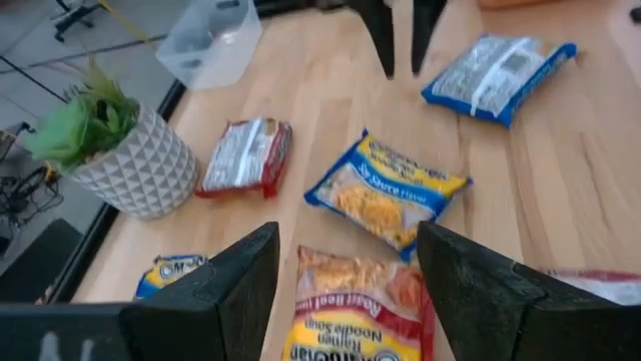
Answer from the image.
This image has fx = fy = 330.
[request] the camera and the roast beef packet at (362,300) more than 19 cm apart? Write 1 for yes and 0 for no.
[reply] 1
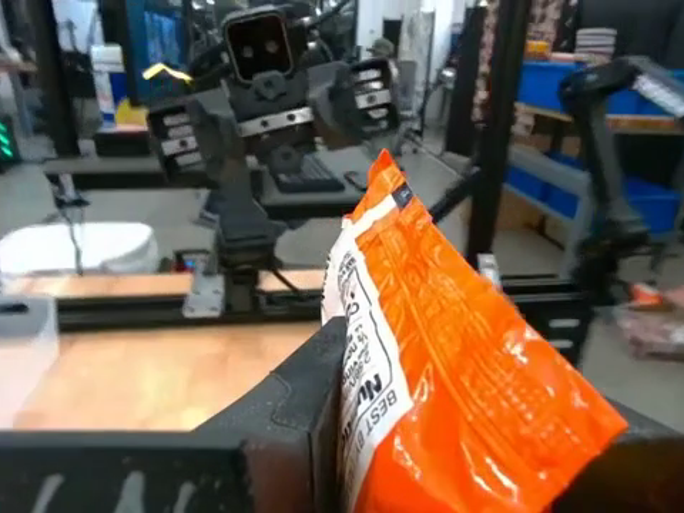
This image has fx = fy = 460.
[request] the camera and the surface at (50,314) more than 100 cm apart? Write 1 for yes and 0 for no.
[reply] 0
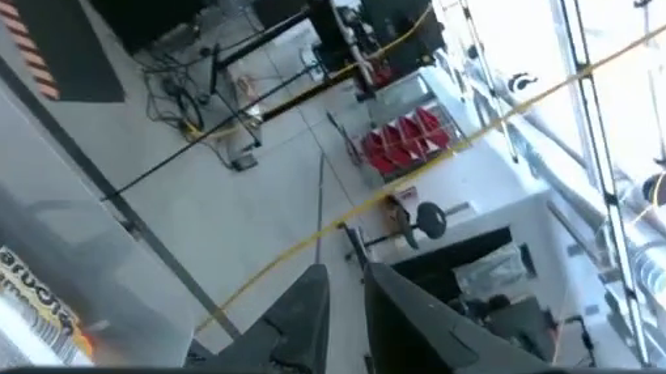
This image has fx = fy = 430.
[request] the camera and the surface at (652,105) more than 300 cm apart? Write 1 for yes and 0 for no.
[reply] 1
